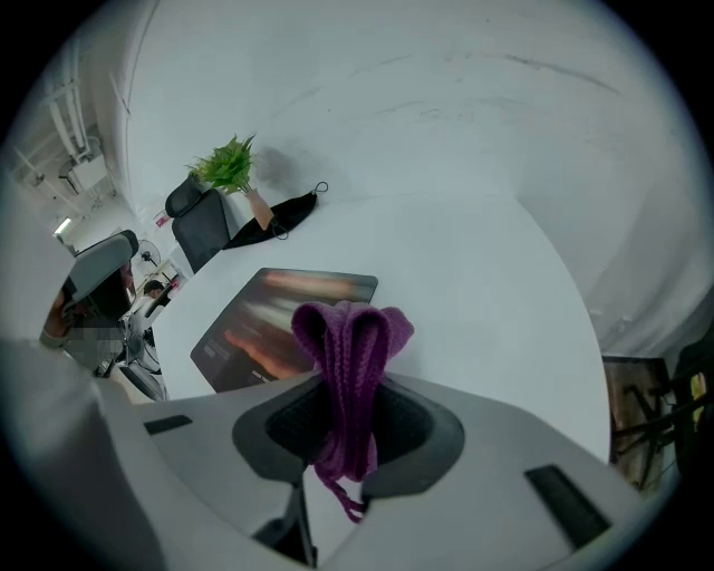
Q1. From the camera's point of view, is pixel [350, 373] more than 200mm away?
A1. No

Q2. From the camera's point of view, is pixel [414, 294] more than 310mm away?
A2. No

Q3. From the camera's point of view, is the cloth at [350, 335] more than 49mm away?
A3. Yes

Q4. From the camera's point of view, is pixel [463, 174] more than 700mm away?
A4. No

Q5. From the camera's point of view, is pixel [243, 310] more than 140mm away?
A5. Yes

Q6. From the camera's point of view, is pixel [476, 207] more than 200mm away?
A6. Yes

